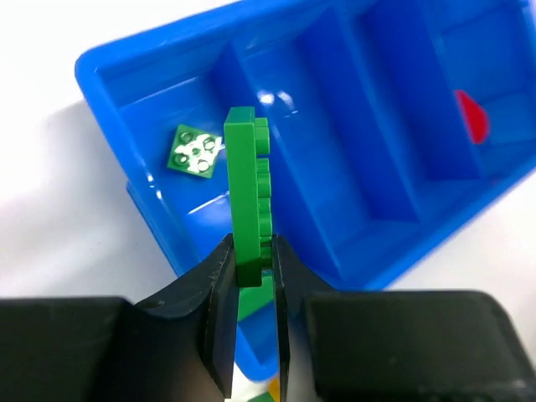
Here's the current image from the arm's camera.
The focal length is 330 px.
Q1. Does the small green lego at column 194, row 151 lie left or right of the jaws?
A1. left

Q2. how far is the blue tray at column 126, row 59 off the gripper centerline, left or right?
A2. left 6.4 cm

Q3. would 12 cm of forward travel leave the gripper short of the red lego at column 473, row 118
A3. yes

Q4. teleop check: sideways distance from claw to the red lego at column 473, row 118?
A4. right 20.3 cm

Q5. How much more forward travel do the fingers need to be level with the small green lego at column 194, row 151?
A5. 10.0 cm

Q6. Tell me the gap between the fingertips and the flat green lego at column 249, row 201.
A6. 4.2 cm

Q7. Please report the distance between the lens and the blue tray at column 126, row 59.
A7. 16.1 cm

